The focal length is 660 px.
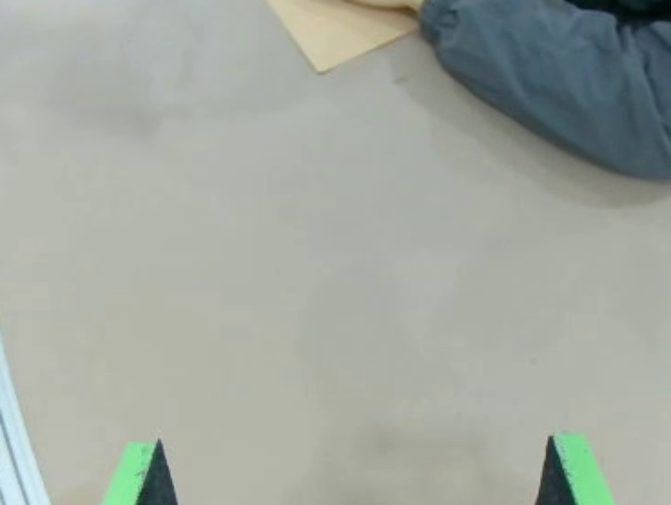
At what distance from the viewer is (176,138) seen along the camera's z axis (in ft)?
1.848

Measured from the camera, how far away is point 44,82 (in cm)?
60.8

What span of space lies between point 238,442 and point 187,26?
1.297ft

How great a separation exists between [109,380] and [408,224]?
0.869 ft

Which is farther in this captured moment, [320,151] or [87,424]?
[320,151]

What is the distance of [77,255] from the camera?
53.2 centimetres

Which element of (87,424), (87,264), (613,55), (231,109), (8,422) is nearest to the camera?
(613,55)

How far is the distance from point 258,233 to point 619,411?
31.0 centimetres

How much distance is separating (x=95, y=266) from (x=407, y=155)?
27.5cm

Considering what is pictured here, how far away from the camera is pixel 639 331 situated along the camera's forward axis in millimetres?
462

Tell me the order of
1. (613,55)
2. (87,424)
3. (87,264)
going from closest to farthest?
(613,55)
(87,424)
(87,264)

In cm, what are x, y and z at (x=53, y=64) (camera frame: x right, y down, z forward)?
(-29.0, -19.2, 61.5)

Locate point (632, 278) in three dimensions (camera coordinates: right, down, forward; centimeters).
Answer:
(23.1, 2.0, 47.8)

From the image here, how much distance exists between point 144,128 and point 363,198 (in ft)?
0.697

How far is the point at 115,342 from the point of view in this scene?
50.0 cm

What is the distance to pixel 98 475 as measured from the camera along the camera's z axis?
1.518 ft

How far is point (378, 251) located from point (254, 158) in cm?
13.4

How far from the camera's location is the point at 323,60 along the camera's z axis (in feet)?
1.894

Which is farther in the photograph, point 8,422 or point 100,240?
point 8,422

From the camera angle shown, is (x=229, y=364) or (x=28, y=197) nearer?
(x=229, y=364)

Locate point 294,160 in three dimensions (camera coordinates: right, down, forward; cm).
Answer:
(-3.4, -7.6, 54.2)

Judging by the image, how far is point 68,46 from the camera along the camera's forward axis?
622mm

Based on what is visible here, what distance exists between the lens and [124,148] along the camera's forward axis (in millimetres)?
566
